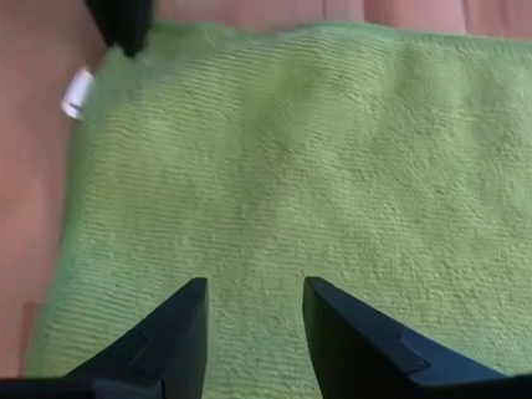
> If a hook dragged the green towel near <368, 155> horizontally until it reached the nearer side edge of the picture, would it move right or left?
right
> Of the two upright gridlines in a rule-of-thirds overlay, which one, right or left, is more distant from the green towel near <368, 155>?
left
